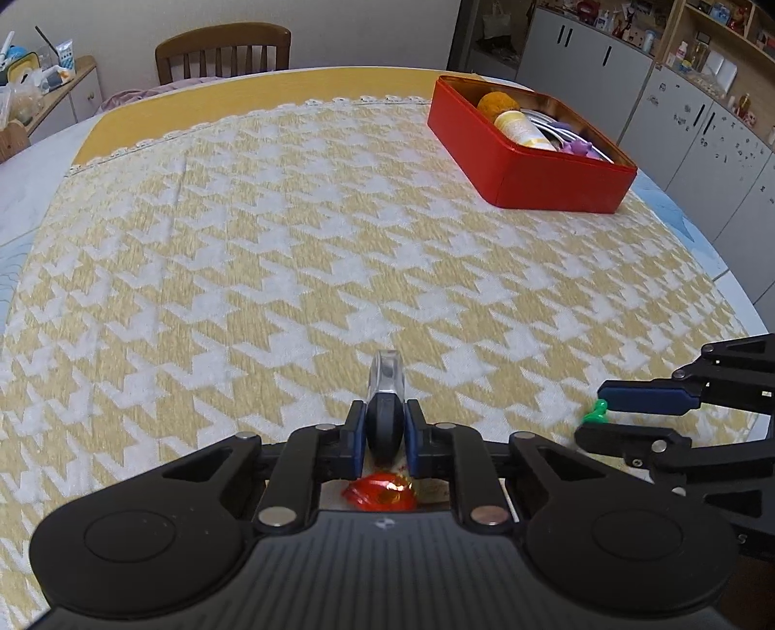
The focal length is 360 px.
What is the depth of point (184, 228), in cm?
24.1
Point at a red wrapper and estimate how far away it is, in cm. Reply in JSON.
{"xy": [382, 491], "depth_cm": 12.9}
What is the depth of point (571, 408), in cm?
19.4
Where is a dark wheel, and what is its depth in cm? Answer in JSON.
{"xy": [384, 387], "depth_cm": 14.2}
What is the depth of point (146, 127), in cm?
34.0
